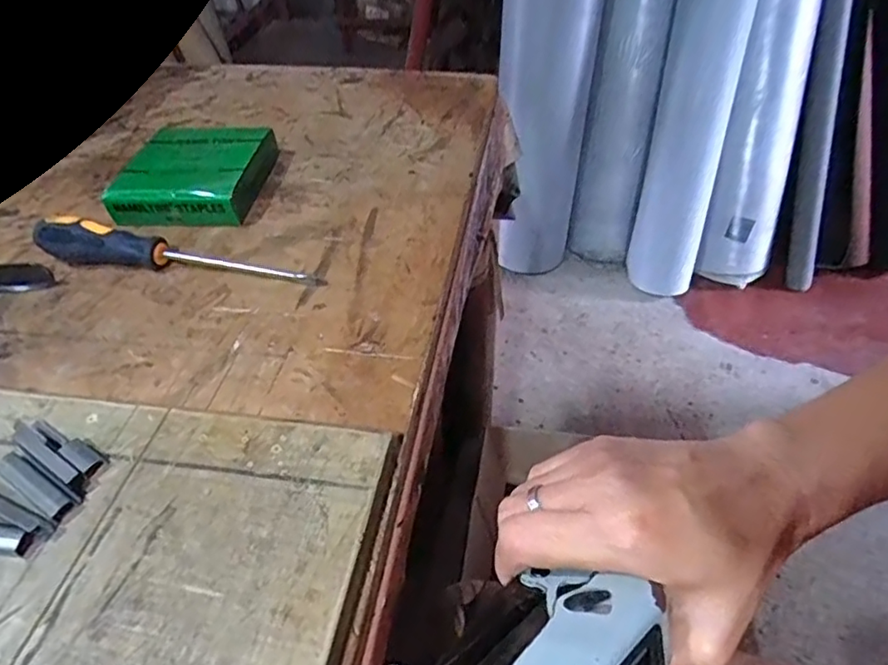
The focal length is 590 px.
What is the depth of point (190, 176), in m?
0.517
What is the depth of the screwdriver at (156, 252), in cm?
44.7
